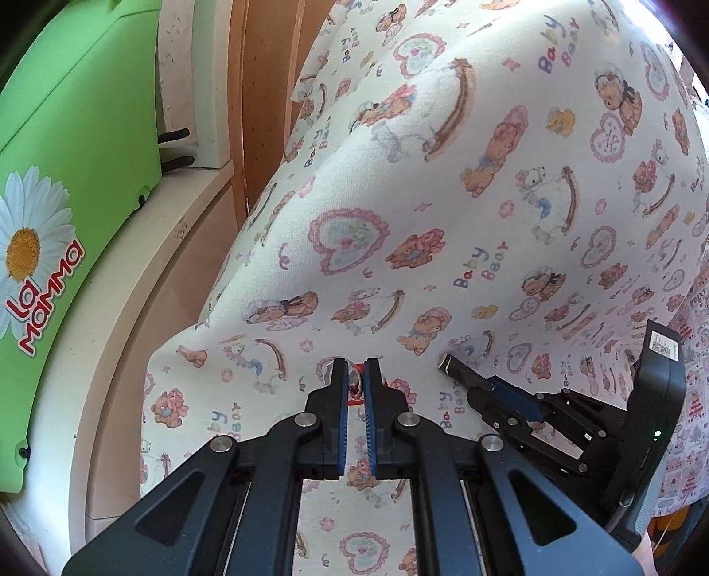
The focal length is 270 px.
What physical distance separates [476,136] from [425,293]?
102 millimetres

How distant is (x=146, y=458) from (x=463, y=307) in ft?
0.807

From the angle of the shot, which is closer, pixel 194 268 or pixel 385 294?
pixel 385 294

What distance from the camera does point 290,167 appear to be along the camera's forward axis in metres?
0.189

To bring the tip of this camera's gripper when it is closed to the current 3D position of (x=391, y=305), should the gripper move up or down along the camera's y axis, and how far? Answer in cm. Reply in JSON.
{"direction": "up", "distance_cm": 2.9}

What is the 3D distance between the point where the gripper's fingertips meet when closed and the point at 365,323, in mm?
53

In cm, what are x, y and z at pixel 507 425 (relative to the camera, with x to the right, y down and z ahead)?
(10.2, 8.5, 14.4)

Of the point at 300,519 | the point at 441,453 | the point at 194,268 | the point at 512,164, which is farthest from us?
the point at 194,268

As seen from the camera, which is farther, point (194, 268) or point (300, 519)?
point (194, 268)

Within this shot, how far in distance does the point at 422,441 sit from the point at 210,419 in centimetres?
15.2

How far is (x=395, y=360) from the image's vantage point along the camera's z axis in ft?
0.653

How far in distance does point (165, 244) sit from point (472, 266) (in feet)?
0.832

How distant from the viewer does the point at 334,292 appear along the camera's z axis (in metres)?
0.136

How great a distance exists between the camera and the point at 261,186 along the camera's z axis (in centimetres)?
49.6

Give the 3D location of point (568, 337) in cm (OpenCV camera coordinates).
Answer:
(21.6, 4.2, 20.7)

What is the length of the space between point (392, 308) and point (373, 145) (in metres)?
0.110

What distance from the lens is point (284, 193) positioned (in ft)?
0.570

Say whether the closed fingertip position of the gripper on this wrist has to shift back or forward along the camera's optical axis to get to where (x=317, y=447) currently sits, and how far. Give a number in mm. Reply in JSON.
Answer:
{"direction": "back", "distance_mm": 61}

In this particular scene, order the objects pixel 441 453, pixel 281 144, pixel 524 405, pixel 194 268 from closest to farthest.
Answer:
pixel 441 453, pixel 524 405, pixel 194 268, pixel 281 144

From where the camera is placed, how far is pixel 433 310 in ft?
0.568

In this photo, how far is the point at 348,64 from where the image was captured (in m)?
0.178

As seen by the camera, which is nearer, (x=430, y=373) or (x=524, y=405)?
(x=524, y=405)

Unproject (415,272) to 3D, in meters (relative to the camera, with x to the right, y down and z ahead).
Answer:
(0.035, -0.013, 0.149)

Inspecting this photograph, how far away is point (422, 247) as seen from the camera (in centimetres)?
13.0

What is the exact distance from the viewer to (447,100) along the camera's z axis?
0.068 meters

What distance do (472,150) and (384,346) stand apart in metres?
0.145

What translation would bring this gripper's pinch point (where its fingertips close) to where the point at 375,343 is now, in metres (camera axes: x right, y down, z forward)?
(0.017, 0.000, 0.063)
